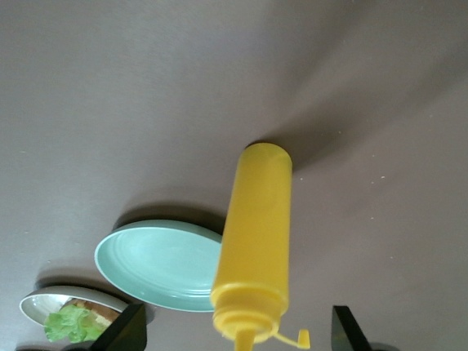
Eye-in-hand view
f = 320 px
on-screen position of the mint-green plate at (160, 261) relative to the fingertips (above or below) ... above
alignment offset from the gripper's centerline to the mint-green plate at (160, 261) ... 12.0 cm to the left, then 5.2 cm down
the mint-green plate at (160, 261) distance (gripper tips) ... 27.4 cm
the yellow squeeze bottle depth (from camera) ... 16.8 cm
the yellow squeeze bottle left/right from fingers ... 0.3 cm to the right
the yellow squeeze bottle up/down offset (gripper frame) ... 0.8 cm up
